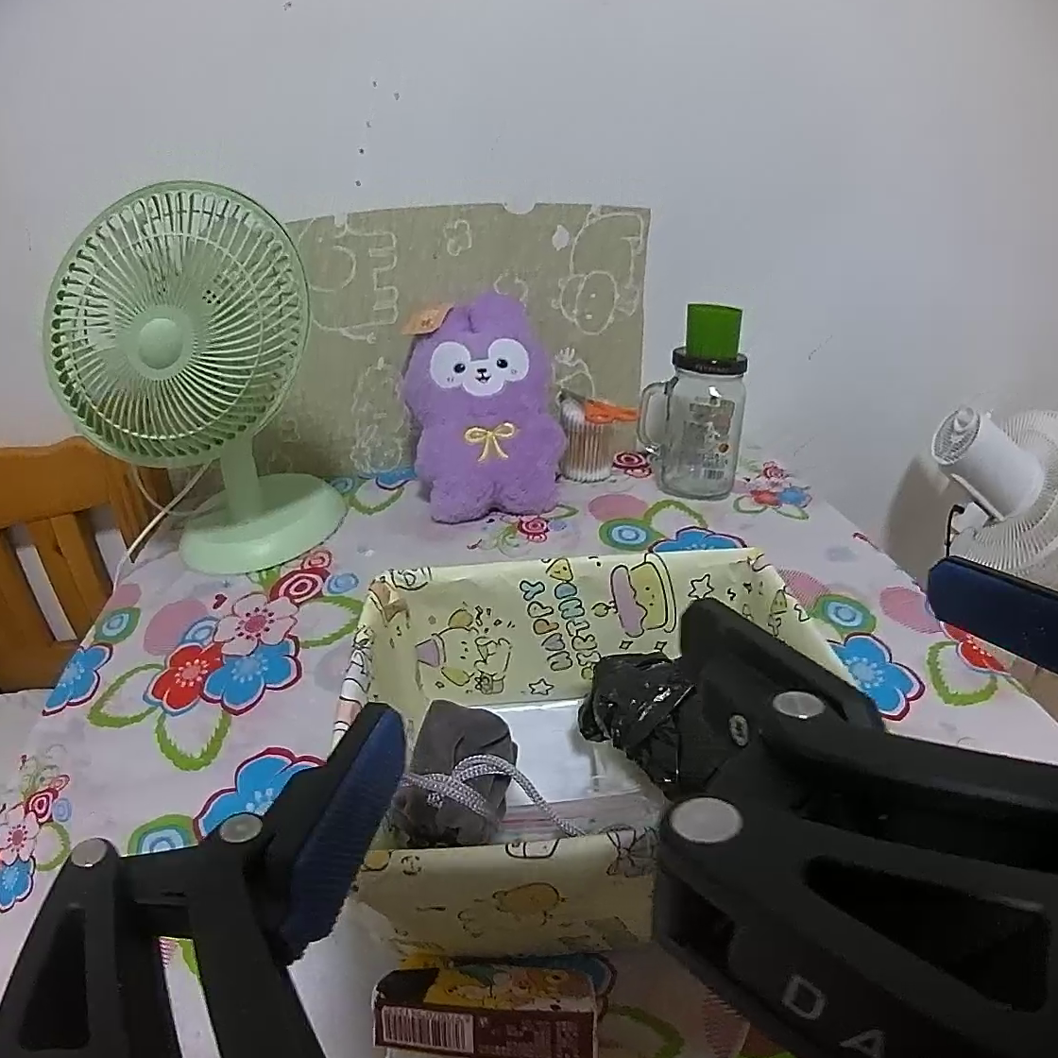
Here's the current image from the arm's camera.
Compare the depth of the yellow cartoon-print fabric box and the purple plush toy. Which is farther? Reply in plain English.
The purple plush toy is more distant.
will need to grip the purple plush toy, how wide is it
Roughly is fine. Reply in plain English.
122 millimetres
